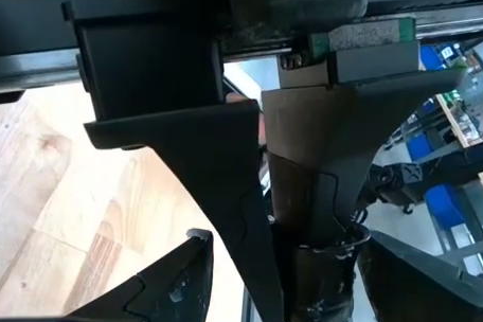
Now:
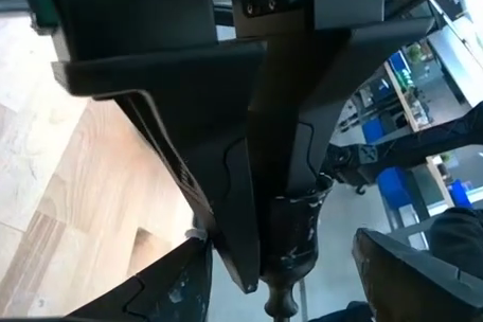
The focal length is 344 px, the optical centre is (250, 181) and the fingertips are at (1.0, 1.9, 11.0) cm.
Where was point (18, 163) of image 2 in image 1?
[82, 190]
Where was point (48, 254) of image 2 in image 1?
[106, 273]
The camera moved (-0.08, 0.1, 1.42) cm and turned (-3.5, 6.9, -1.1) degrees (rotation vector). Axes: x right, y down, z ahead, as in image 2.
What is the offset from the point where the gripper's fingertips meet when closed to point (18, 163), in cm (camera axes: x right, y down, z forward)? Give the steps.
Same point in image 1: (82, 190)
Lens distortion: small
With the camera's turn undone = (82, 190) rotated by (3.5, -6.9, 1.1) degrees = (27, 165)
Parallax in x = 27 − 18 = 9 px, too small to triangulate
Depth ≈ 28.0 cm
Right of the camera ≈ -19.1 cm
Down from the camera ≈ -1.5 cm
Offset = (right, down, depth) − fingertips = (-19.1, -1.5, 28.0) − (1.0, 1.9, 11.0) = (-20.1, -3.4, 17.0) cm
Would the fingertips close on that exact spot? no
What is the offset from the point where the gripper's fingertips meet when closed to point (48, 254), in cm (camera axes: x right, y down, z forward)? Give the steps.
Same point in image 1: (106, 273)
Lens distortion: small
With the camera's turn undone = (106, 273) rotated by (3.5, -6.9, 1.1) degrees = (55, 252)
Parallax in x = 55 − 48 = 7 px, too small to triangulate
Depth ≈ 27.1 cm
Right of the camera ≈ -16.1 cm
Down from the camera ≈ 5.8 cm
Offset = (right, down, depth) − fingertips = (-16.1, 5.8, 27.1) − (1.0, 1.9, 11.0) = (-17.1, 3.9, 16.1) cm
Would the fingertips close on that exact spot? no
